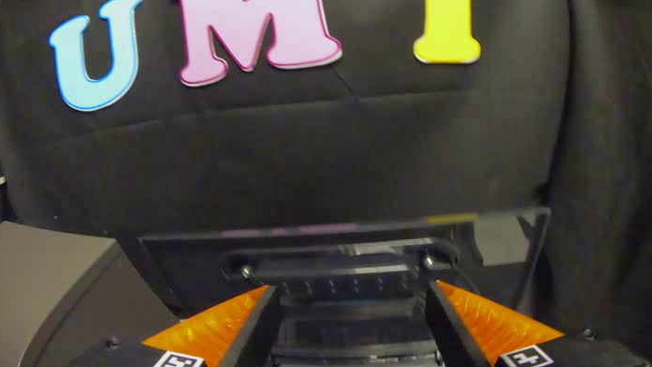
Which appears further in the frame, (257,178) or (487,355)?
(257,178)

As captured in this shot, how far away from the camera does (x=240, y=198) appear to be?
2.514 feet

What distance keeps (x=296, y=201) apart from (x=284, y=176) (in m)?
0.08

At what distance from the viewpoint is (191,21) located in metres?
0.55

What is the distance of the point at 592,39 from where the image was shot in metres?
0.43

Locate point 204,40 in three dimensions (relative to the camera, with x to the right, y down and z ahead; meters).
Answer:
(-0.287, -0.363, 0.571)

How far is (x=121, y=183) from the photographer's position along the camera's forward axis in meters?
0.76

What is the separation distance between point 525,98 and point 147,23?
3.253ft

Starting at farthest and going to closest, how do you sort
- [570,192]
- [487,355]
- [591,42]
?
[570,192] > [591,42] > [487,355]

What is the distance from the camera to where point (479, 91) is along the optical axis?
62.0 cm

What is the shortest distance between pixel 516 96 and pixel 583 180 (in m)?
0.32

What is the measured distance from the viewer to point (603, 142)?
0.48 m

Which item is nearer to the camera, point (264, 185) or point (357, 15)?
point (357, 15)

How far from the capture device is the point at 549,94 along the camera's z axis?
607 mm

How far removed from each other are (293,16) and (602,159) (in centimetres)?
82.3

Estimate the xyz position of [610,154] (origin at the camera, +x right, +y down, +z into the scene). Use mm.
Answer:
(663, -59, 459)

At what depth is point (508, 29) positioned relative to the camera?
1.767 feet

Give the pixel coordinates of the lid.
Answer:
(345,245)
